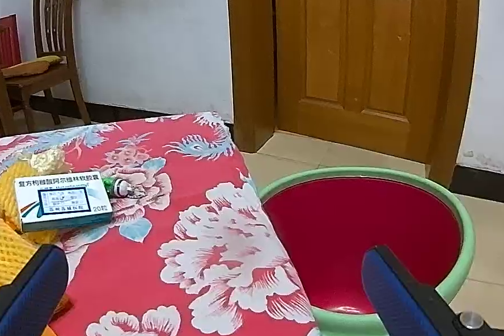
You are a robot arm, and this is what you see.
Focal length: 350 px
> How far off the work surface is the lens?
20.4 centimetres
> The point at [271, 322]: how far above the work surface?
0.0 centimetres
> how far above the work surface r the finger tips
11.4 centimetres
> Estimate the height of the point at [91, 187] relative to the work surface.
3.3 centimetres
